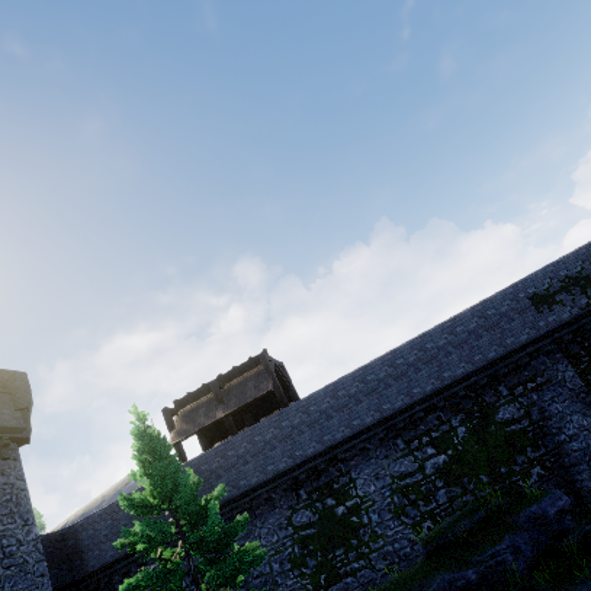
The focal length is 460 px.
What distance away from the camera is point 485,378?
19624 mm

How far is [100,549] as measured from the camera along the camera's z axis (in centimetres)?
2198

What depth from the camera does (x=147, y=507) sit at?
13976 mm

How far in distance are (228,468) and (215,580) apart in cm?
913

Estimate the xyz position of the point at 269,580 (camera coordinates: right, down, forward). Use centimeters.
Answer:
(-112, 1276, 1960)

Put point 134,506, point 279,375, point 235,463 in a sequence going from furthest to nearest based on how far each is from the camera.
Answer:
point 279,375
point 235,463
point 134,506

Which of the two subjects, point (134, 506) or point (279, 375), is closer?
point (134, 506)

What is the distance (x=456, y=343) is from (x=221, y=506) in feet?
42.8

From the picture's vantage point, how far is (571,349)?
1883 cm

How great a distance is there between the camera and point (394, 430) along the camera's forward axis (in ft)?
65.9

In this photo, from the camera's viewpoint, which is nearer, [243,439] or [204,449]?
[243,439]

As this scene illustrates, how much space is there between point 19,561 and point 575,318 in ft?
79.6

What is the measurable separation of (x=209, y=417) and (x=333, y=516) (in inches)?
303

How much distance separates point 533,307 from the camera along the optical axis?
64.0ft

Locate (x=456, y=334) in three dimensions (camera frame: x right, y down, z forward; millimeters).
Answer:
(7201, 1847, 20146)

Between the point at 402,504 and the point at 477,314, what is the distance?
351 inches

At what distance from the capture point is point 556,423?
58.0 feet

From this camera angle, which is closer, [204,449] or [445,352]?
[445,352]

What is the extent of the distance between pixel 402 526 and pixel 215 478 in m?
8.82

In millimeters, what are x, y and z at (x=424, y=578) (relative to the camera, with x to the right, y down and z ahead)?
(4004, 8766, 13301)

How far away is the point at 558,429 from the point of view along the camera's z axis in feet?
57.8

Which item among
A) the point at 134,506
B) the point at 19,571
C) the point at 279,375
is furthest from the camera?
the point at 279,375

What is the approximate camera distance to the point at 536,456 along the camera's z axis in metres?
18.0
